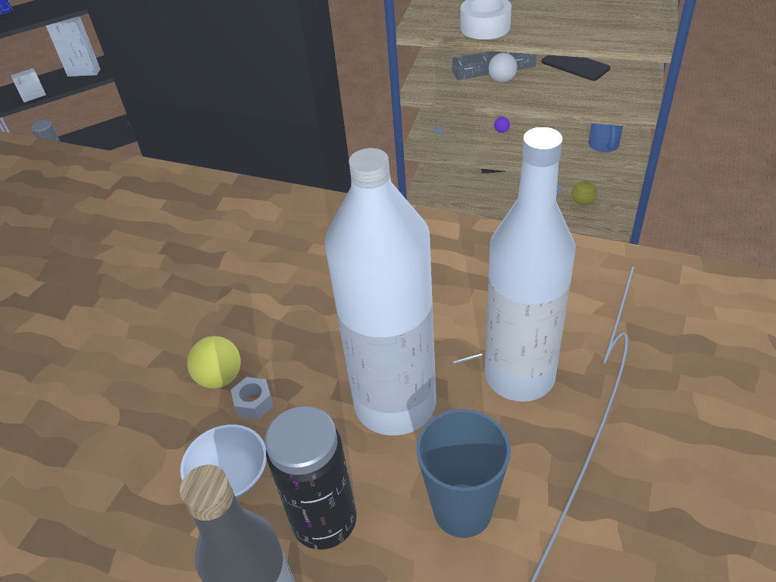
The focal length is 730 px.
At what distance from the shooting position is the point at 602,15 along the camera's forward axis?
1.599 m

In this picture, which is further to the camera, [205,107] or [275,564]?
[205,107]

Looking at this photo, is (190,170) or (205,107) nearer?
(190,170)

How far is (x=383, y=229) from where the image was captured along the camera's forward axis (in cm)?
56.5

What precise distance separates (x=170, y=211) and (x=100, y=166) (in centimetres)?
18.0

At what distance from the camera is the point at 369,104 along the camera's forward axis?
2.604 metres

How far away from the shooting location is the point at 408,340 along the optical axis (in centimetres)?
64.2

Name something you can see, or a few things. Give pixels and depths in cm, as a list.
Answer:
- nut (248, 390): 78.4 cm

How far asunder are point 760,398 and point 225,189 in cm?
73.5

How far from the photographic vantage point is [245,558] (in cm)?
49.4

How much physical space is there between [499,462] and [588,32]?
1.205 metres

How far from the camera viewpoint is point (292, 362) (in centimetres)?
81.8

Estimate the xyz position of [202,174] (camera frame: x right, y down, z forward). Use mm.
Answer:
(-276, -173, 1080)

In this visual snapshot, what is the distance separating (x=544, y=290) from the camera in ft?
2.102

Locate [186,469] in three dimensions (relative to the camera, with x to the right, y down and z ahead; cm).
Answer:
(-19.7, 17.4, 70.8)

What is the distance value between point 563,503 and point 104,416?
0.487 meters

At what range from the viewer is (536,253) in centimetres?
61.9

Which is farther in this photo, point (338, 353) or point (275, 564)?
point (338, 353)
